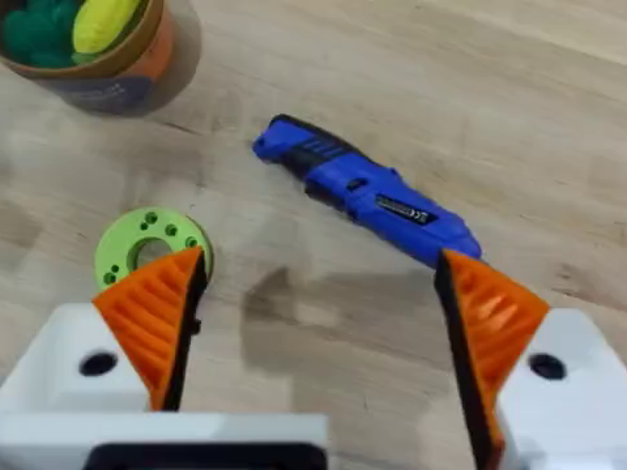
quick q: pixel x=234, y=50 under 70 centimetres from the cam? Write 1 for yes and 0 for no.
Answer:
1
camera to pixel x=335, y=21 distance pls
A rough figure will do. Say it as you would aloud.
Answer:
forty-three centimetres
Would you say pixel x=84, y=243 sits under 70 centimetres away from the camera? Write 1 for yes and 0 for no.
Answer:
1
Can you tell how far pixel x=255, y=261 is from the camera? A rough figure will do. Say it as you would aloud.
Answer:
forty centimetres
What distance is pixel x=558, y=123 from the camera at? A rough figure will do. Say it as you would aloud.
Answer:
forty-three centimetres
